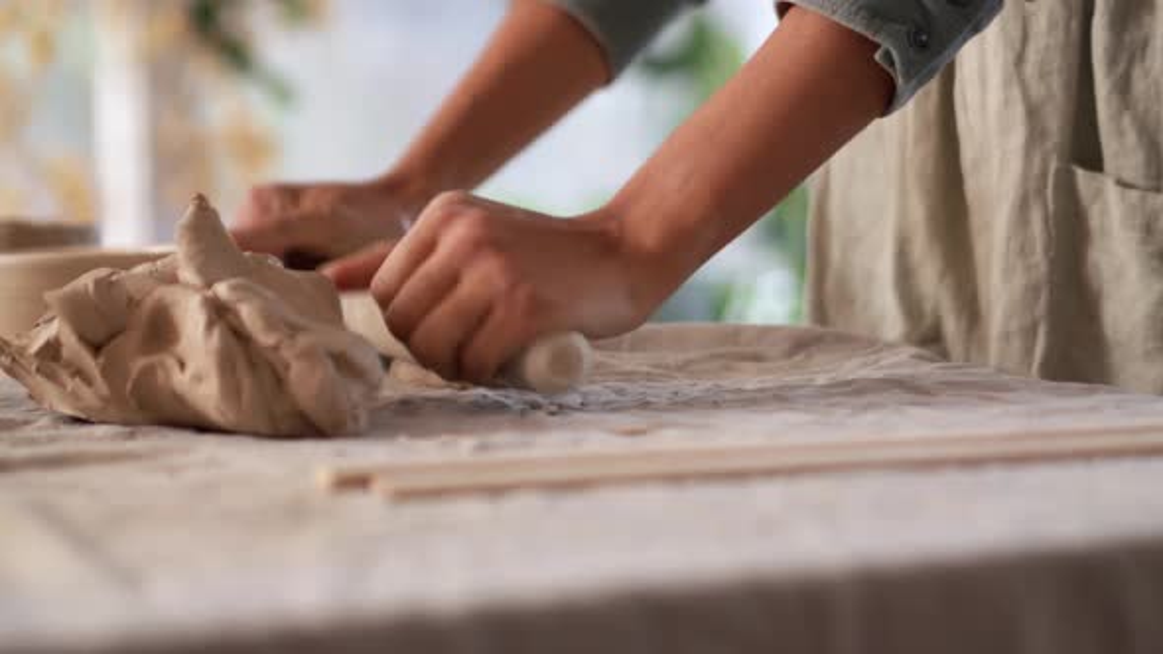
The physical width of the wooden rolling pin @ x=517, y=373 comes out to 0.04 m.
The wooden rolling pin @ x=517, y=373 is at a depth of 1.41 m.
